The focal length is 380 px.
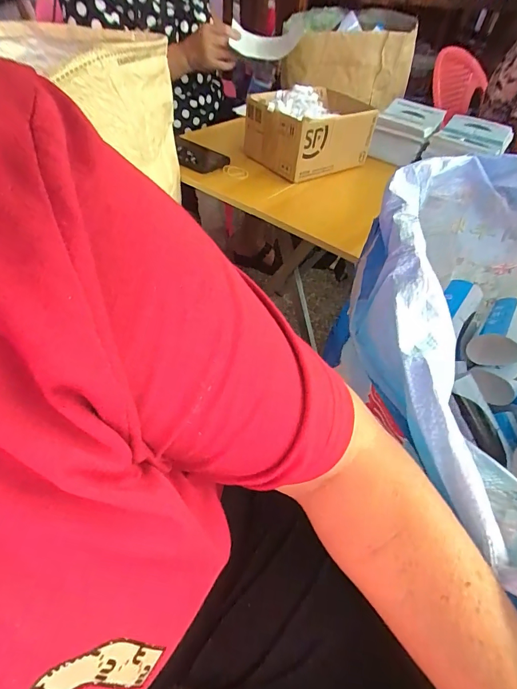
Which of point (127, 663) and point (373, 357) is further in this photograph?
point (373, 357)

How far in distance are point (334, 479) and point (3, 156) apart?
0.651 ft

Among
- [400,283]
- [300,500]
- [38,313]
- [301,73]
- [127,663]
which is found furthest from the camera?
[301,73]

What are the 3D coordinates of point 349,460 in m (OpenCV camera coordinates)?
(0.049, 0.063, 0.208)

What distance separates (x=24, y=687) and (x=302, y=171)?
28.68 inches

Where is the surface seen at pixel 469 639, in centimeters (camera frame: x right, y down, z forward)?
(9.9, 13.8, 18.0)

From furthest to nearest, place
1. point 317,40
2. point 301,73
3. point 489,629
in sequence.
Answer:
point 301,73 → point 317,40 → point 489,629

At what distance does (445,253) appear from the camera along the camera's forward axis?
0.49 m

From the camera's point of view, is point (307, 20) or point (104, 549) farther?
point (307, 20)

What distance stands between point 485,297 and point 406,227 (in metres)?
0.27

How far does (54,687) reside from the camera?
0.418ft

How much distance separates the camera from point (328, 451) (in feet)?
0.64

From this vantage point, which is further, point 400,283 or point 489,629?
point 400,283

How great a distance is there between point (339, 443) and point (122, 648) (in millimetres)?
126

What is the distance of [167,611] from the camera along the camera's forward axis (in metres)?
0.16

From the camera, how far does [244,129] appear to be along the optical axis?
2.401 ft

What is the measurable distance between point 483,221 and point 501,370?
168 millimetres

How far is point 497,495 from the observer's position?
0.805 ft

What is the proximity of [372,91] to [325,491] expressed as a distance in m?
1.26

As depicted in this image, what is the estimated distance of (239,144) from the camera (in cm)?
77.4

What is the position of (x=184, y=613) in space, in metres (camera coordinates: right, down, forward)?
(-0.033, 0.120, 0.172)

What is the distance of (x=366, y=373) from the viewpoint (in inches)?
13.15

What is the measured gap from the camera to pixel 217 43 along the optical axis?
2.767ft
